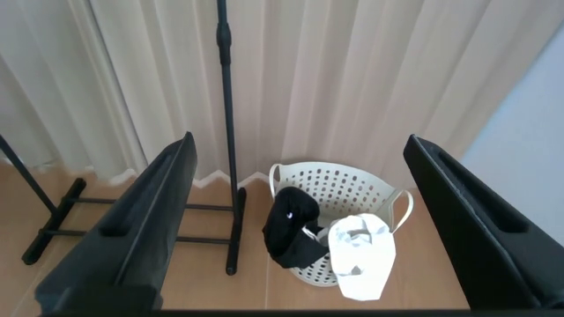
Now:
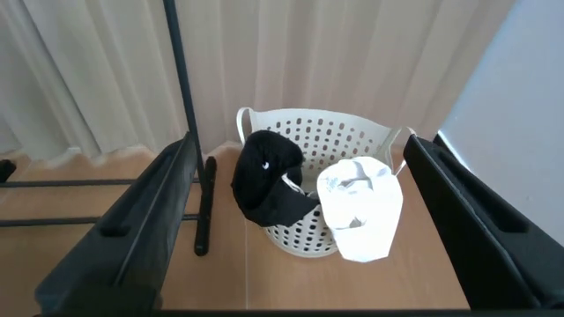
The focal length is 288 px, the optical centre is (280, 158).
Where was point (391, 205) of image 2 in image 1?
[385, 258]
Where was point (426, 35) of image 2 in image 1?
[433, 105]
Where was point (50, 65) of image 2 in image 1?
[126, 114]
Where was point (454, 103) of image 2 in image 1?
[458, 158]
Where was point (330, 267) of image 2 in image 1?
[336, 296]
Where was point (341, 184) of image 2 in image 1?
[348, 234]
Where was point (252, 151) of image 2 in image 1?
[280, 203]
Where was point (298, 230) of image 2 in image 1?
[311, 267]
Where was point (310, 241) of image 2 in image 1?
[320, 275]
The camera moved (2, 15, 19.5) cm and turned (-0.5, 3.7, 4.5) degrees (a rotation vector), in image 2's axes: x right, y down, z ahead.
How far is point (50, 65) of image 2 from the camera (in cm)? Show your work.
In image 1: (126, 114)
Lens distortion: small
Corrected for the turn = (126, 114) rotated by (0.5, -3.7, -4.5) degrees = (98, 123)
Parallax in y = 123 - 65 = 58 px
Pixels from centre = 123 - 158 = -35 px
Depth = (focal length · move down - pixels from centre · move ahead) / parallax = (288 · 15 - (-35) · 19.5) / 58 = (4320 - (-682.5)) / 58 = 5002.5 / 58 = 86.2 cm
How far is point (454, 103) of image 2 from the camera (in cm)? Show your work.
In image 1: (458, 158)
Lens distortion: small
Corrected for the turn = (458, 158) rotated by (0.5, -3.7, -4.5) degrees = (433, 143)
Parallax in y = 143 - 103 = 40 px
Pixels from centre = 143 - 158 = -15 px
Depth = (focal length · move down - pixels from centre · move ahead) / parallax = (288 · 15 - (-15) · 19.5) / 40 = (4320 - (-292.5)) / 40 = 4612.5 / 40 = 115.3 cm
